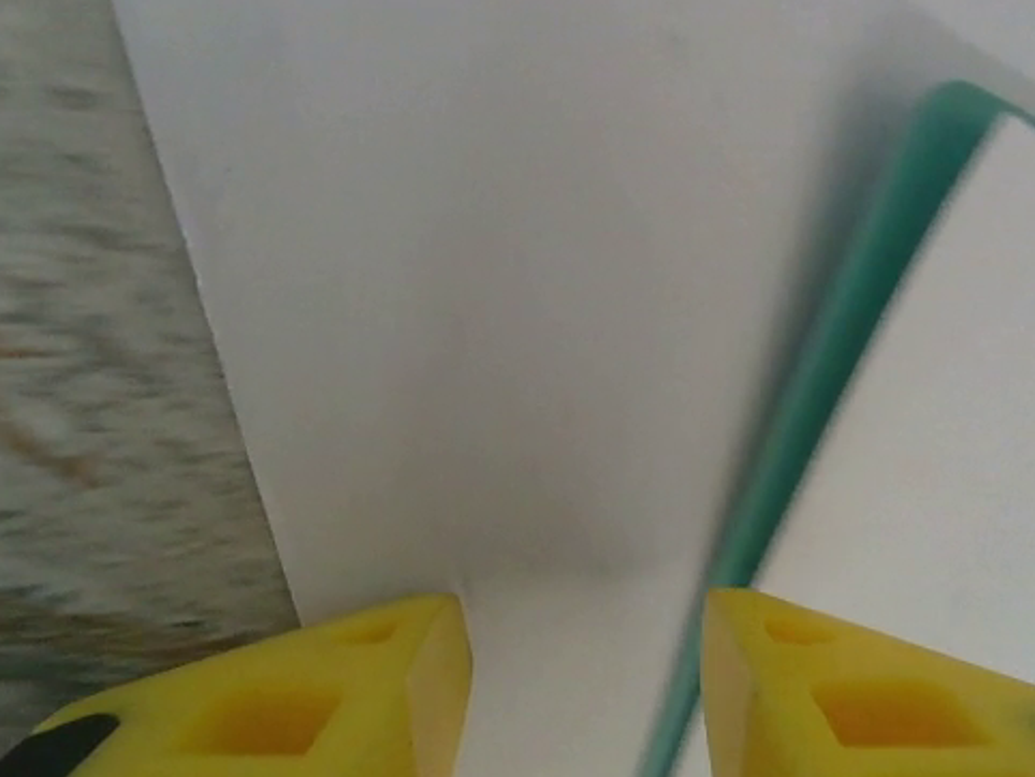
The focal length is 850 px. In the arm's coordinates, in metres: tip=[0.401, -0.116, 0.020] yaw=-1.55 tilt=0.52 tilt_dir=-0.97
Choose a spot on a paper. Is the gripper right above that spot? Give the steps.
Paper: at (1018, 505)
Spot straight below the gripper: (561, 619)
Gap right in the picture ≈ 0.076 m
Gap up in the picture ≈ 0.001 m
Picture right, in the arm's axes = (cos(yaw), sin(yaw)) = (cos(-1.55), sin(-1.55)) = (0.021, -1.000)
Picture up, in the arm's axes = (-sin(yaw), cos(yaw)) = (1.000, 0.021)
Move = gap right × picture right + gap up × picture up = 0.076 × (0.021, -1.000) + 0.001 × (1.000, 0.021) = (0.003, -0.076) m
New position = tip + move = (0.401, -0.116) + (0.003, -0.076) = (0.404, -0.192) m
Distance to move = √(0.003² + (-0.076)²) = 0.076 m
Lined up (within 0.02 m)? 0.076 ≥ 0.02, so no
